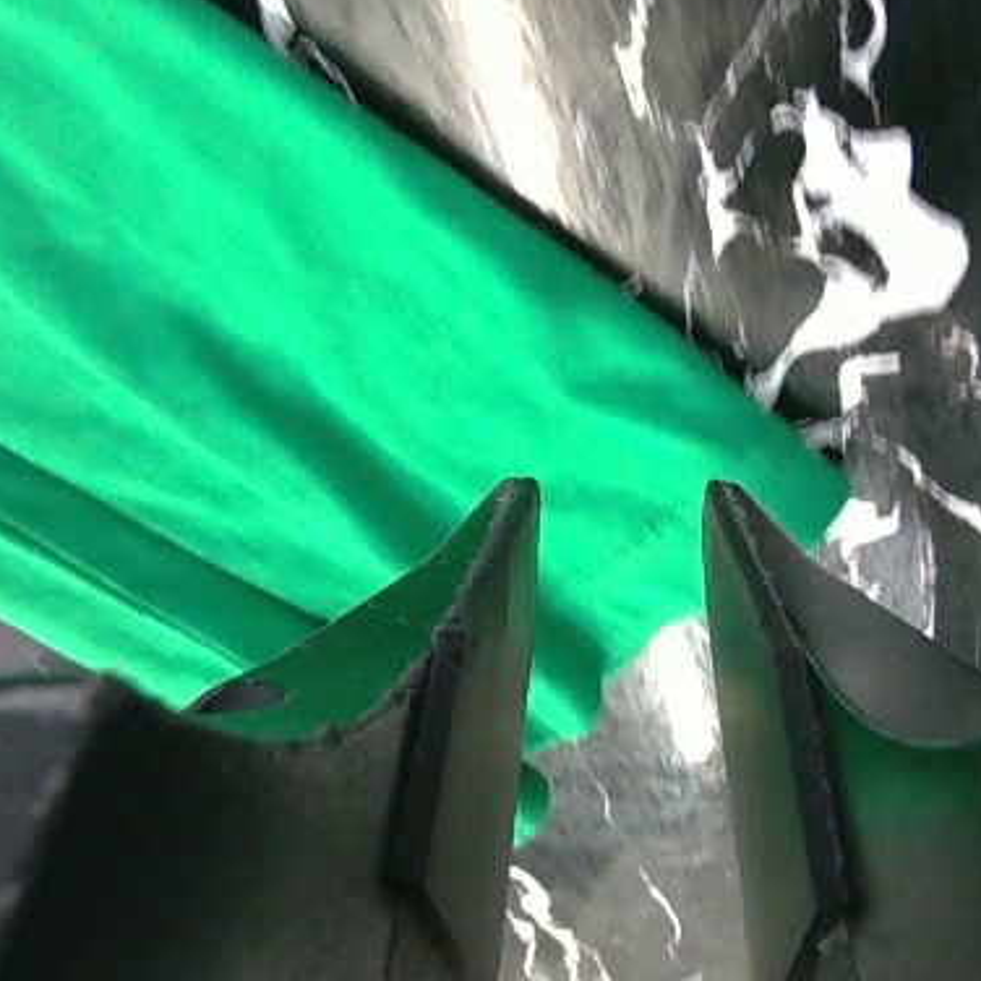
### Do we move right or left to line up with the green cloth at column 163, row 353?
Left.

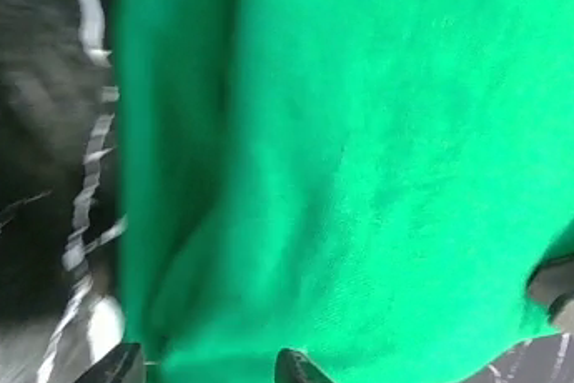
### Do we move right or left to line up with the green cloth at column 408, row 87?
Right.

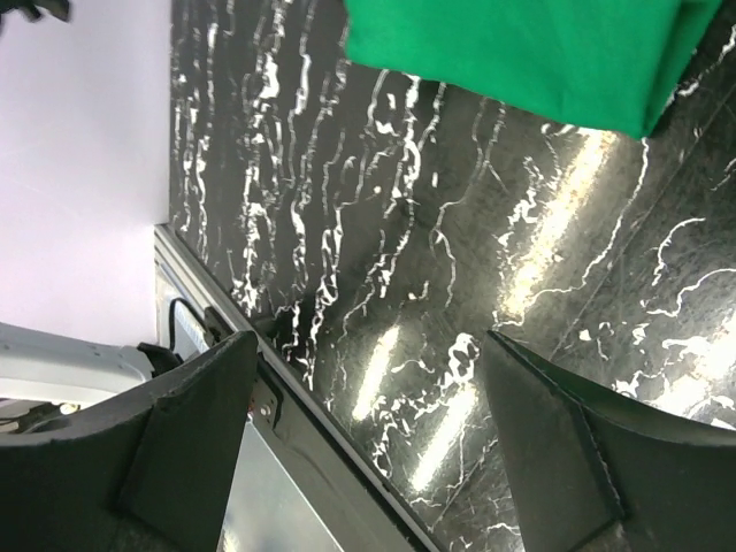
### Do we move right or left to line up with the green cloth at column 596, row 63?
Right.

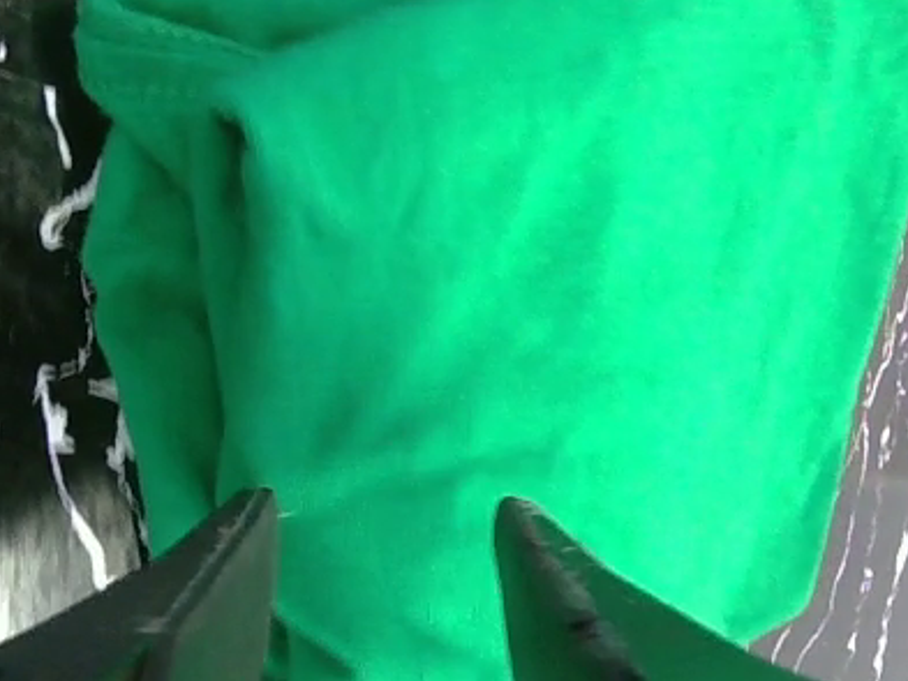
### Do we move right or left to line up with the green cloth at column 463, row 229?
Right.

